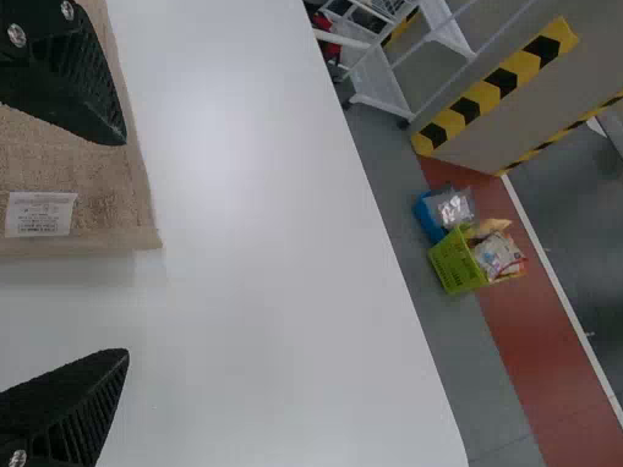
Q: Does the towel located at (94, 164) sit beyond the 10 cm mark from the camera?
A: Yes.
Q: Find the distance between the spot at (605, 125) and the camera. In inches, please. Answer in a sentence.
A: Relative to the camera, the spot at (605, 125) sits at a depth of 227.6 in.
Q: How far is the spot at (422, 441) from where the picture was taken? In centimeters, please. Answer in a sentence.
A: The spot at (422, 441) is at a depth of 31.3 cm.
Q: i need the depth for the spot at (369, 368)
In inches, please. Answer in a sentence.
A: The camera sees the spot at (369, 368) at a depth of 12.4 in.
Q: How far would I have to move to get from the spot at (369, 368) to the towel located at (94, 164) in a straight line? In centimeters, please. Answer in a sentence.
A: In the real scene, the spot at (369, 368) and the towel located at (94, 164) are separated by 20.8 cm, point to point.
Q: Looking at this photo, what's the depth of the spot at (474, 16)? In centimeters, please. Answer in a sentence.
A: In camera coordinates, the spot at (474, 16) has a depth of 213.3 cm.
